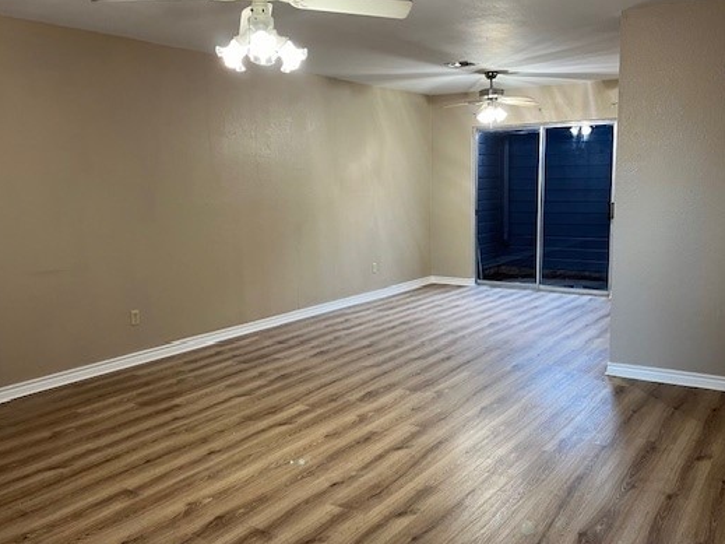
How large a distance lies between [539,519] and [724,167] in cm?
264

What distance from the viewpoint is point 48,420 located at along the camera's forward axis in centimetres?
393

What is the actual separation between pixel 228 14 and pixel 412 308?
3766 mm

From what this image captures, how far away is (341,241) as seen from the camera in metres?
7.14

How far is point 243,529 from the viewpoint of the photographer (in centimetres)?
260

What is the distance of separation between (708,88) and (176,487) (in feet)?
12.5

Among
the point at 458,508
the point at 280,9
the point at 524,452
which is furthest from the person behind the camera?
the point at 280,9

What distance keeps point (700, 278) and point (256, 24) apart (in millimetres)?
3131

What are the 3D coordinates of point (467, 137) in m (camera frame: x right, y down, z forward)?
(1.35, -1.72, 8.22)

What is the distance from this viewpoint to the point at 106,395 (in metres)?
4.36

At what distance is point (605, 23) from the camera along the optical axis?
14.5ft

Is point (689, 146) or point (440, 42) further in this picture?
point (440, 42)

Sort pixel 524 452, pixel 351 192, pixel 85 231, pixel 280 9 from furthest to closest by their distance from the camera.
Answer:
pixel 351 192 → pixel 85 231 → pixel 280 9 → pixel 524 452

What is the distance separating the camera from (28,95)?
437 cm

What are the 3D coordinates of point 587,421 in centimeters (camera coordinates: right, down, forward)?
(129, 86, 361)

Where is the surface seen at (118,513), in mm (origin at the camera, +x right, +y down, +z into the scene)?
(-1042, 1033, 2770)

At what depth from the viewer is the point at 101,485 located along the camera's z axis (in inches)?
120

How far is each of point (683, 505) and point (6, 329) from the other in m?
4.11

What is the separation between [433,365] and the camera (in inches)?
189

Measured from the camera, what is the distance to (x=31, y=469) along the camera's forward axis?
3257mm

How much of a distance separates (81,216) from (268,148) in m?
1.98

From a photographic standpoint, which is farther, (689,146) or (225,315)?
(225,315)

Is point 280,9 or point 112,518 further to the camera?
point 280,9
